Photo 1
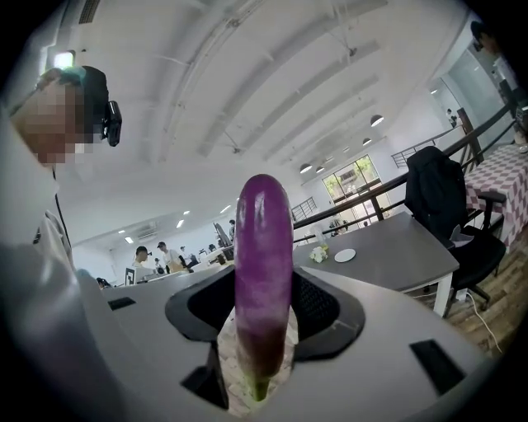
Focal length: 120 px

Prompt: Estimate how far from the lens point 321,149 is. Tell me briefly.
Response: Point 321,149 lies at roughly 6.28 m from the camera.

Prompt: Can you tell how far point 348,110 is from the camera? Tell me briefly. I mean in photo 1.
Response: The distance from the camera to point 348,110 is 3.68 m.

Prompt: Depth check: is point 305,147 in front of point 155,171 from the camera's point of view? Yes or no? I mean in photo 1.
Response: No.

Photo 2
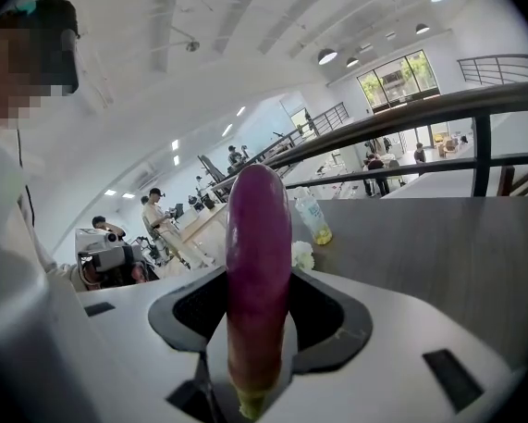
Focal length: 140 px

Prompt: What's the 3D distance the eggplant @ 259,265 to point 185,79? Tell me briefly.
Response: Between the eggplant @ 259,265 and point 185,79, the distance is 3.68 m.

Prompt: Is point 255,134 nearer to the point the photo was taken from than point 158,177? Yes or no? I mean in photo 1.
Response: No.

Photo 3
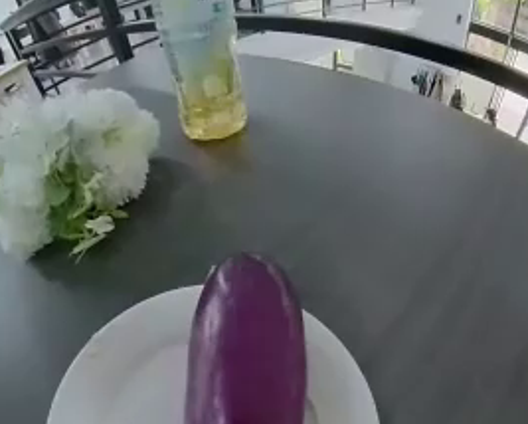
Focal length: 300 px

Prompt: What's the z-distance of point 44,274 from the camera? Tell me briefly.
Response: The camera sees point 44,274 at a depth of 0.18 m.

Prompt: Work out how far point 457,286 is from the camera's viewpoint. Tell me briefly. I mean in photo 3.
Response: In camera coordinates, point 457,286 has a depth of 0.17 m.

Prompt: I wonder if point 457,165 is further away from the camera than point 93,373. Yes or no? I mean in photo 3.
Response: Yes.

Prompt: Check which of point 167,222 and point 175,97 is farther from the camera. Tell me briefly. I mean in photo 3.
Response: Of the pair point 167,222 and point 175,97, the one farther out is point 175,97.

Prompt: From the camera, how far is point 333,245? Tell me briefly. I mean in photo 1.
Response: The distance between the lens and point 333,245 is 1.02 m.

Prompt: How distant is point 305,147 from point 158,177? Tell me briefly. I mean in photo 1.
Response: Taking depth into account, point 158,177 and point 305,147 are 5.83 m apart.

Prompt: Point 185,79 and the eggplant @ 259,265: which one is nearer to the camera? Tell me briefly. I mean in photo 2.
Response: Of point 185,79 and the eggplant @ 259,265, the lower depth value goes to the eggplant @ 259,265.

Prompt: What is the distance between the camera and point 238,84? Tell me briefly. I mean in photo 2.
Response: Along the camera's viewing axis, point 238,84 is 2.59 m out.

